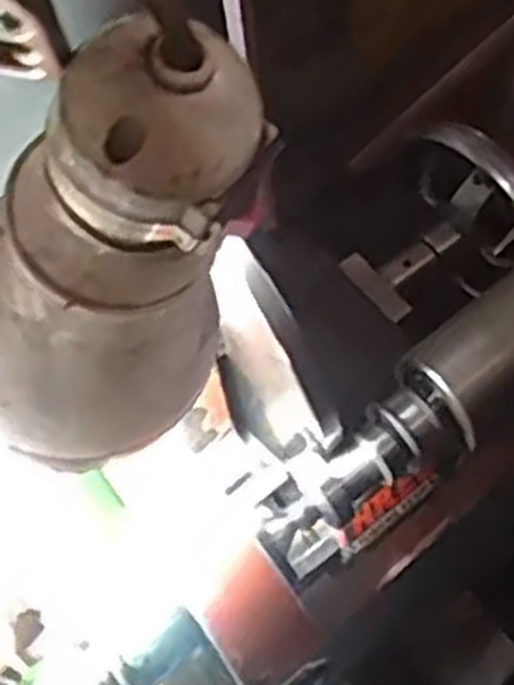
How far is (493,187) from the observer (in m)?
0.53

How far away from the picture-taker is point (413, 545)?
416 millimetres

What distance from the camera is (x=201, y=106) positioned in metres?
0.15

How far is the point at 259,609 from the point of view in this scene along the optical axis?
33.6 cm

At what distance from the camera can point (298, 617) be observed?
34.3 centimetres

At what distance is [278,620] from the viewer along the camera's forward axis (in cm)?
33.9

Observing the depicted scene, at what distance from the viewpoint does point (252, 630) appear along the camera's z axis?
1.099 feet

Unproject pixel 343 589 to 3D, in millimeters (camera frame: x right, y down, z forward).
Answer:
(37, 102, 421)

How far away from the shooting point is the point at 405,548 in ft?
1.37

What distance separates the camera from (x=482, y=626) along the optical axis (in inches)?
17.82

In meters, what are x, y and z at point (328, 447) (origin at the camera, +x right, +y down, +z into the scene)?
(0.028, 0.040, 0.384)

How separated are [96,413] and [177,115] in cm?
11.5

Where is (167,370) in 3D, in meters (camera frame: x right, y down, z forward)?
(-0.022, 0.006, 0.249)
